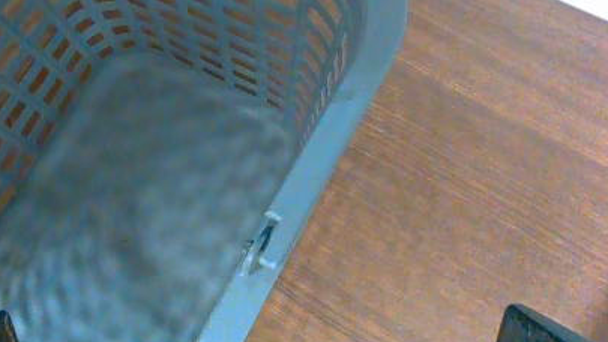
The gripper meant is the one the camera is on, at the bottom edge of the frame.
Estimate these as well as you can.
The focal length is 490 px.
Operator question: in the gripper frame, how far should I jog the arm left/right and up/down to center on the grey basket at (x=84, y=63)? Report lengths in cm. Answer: In the gripper frame, pointing the fingers straight at the grey basket at (x=84, y=63) calls for a shift of 17.4 centimeters to the left and 5.0 centimeters down.
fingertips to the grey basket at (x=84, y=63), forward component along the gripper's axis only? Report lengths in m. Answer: 0.402 meters in the pointing direction.
